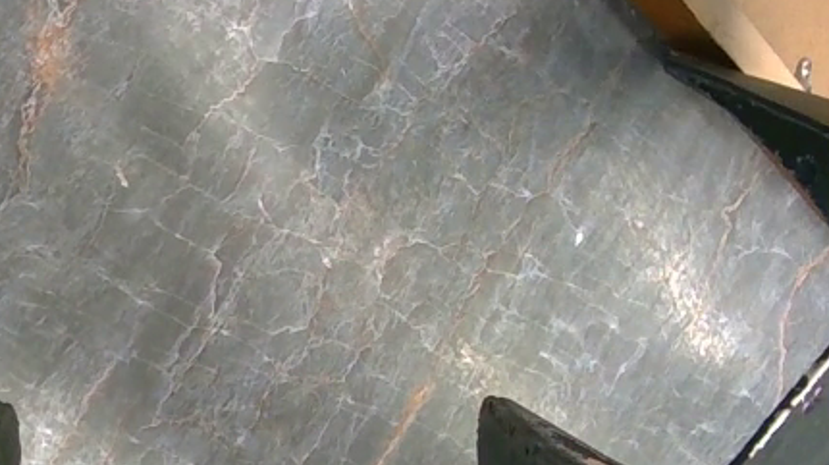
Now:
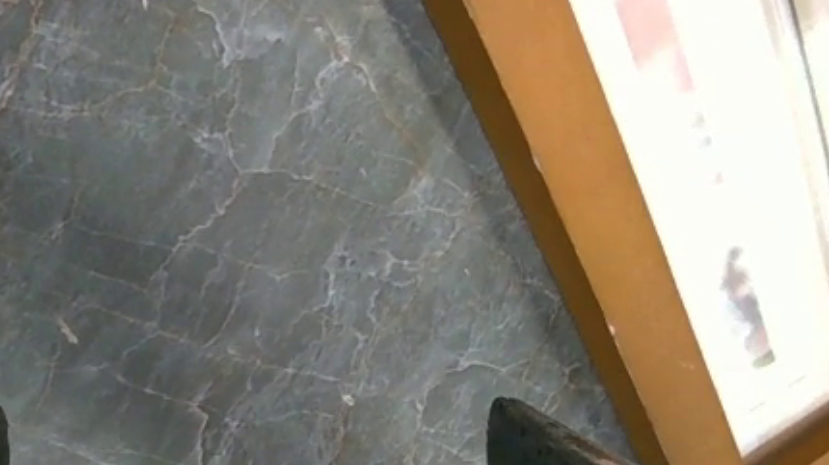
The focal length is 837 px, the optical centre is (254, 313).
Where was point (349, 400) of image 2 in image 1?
[328, 262]
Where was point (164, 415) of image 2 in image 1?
[188, 260]
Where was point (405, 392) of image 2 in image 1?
[369, 261]
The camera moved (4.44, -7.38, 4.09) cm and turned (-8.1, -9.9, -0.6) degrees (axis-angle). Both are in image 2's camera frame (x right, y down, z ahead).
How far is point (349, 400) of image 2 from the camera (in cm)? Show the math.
Match in image 1: (328, 262)
Lens distortion: small
Corrected for the turn = (328, 262) rotated by (8.1, 9.9, 0.6) degrees = (482, 139)
Shift in y = 139 - 400 = -261 px
Pixels from centre = 139 - 313 = -174 px
Depth = (focal length × move down - pixels from centre × move ahead) / shift = (837 × (-7.38) - (-174) × 4.09) / (-261) = (-6177.06 - (-711.66)) / (-261) = -5465.4 / (-261) = 20.9 cm
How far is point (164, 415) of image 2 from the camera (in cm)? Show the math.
Match in image 1: (188, 260)
Lens distortion: small
Corrected for the turn = (188, 260) rotated by (8.1, 9.9, 0.6) degrees = (335, 139)
Shift in y = 139 - 415 = -276 px
Pixels from centre = 139 - 313 = -174 px
Depth = (focal length × move down - pixels from centre × move ahead) / shift = (837 × (-7.38) - (-174) × 4.09) / (-276) = (-6177.06 - (-711.66)) / (-276) = -5465.4 / (-276) = 19.8 cm
